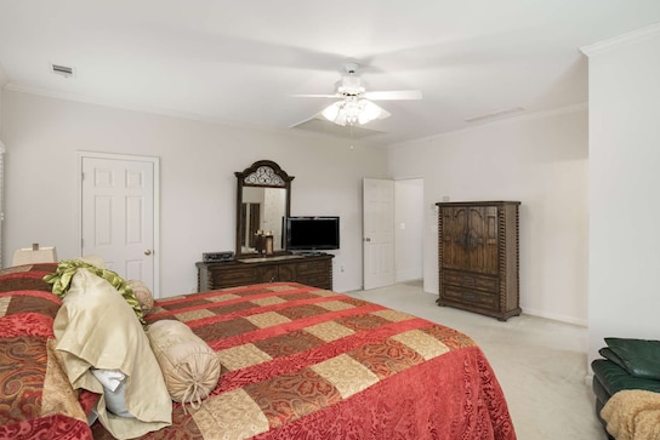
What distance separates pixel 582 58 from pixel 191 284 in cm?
478

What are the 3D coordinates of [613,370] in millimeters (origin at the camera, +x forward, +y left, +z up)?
(2108, -1734, -919)

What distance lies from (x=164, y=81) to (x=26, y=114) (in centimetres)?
152

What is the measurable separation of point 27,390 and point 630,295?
10.8 ft

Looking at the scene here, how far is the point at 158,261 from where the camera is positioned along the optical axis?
4.43m

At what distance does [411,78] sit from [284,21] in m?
1.38

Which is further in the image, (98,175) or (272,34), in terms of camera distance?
(98,175)

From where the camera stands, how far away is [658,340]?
7.71ft

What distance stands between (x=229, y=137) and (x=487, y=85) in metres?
3.28

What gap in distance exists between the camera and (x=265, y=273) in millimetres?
4810

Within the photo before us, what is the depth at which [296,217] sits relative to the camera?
5.39 m

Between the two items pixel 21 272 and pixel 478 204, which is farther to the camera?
pixel 478 204

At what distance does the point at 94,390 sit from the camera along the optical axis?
1052 mm

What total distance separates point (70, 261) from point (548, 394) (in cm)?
327

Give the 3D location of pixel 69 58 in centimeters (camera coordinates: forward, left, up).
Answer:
(300, 211, 132)

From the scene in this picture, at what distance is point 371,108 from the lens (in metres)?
3.12

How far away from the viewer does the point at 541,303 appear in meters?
4.51

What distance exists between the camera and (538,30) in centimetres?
240

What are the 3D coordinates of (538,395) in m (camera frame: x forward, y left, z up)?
(2.60, -1.55, -1.31)

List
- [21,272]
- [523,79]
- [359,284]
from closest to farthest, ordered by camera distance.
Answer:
1. [21,272]
2. [523,79]
3. [359,284]

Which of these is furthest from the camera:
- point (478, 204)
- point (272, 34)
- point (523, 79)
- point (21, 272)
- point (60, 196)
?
point (478, 204)

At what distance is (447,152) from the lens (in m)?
5.57

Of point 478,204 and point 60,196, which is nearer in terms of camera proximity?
point 60,196
